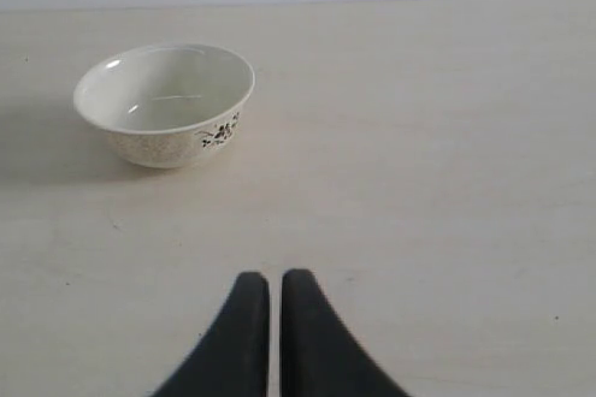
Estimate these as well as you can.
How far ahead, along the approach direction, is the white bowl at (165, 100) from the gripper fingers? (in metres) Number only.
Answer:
0.36
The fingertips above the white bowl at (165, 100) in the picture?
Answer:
no
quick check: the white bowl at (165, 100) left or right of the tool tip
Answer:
left
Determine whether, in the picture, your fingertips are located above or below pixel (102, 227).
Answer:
below
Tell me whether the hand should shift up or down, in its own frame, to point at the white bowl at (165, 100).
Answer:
down
